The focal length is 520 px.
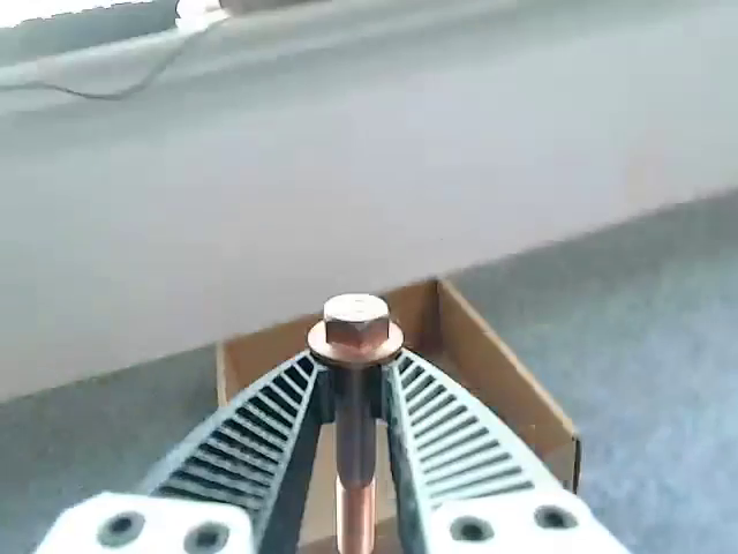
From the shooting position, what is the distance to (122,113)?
391mm

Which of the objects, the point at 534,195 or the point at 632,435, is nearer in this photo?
the point at 632,435

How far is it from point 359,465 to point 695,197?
0.595 meters

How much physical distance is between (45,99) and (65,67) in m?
0.029

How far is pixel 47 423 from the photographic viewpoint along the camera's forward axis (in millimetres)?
408

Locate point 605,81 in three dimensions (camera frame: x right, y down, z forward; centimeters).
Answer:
(22.4, -17.3, 47.8)

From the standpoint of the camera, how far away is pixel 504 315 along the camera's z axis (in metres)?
0.489

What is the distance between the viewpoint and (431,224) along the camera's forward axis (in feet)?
1.660

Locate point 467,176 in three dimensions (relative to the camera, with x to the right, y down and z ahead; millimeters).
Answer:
(101, -90, 492)

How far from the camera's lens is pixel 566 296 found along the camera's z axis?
20.29 inches

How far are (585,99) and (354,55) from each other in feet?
0.733

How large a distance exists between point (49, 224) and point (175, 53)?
0.169m

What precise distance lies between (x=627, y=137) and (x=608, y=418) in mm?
286

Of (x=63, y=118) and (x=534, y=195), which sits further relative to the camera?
(x=534, y=195)

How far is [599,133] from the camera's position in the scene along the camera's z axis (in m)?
0.504

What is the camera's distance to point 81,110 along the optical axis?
0.382 metres

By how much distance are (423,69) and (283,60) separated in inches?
4.61

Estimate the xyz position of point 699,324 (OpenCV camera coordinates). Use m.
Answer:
(0.300, 0.047, 0.464)

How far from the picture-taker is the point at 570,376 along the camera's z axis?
1.357 ft

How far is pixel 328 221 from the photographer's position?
477 mm
